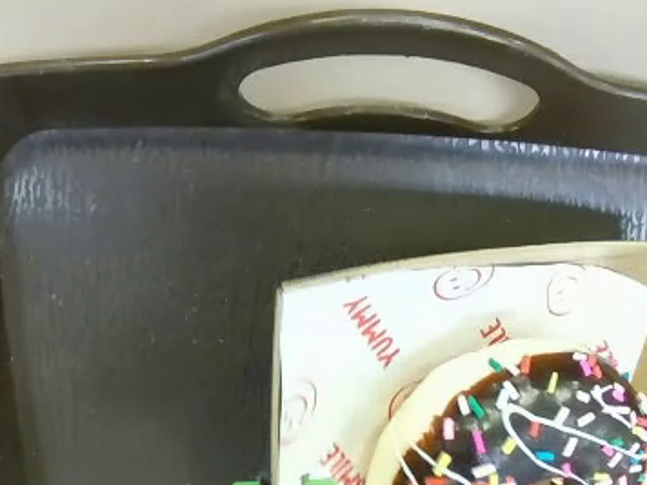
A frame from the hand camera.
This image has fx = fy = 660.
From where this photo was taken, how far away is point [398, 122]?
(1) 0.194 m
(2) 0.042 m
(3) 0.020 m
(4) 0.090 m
1
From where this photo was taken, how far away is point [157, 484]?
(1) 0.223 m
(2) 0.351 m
1
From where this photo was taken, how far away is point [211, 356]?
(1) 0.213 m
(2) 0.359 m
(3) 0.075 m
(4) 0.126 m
1
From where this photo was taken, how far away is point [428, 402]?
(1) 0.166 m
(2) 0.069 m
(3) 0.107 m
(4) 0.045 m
1
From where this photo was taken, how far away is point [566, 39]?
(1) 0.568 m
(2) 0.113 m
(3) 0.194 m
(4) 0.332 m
3
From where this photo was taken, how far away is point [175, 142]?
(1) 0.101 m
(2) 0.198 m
2
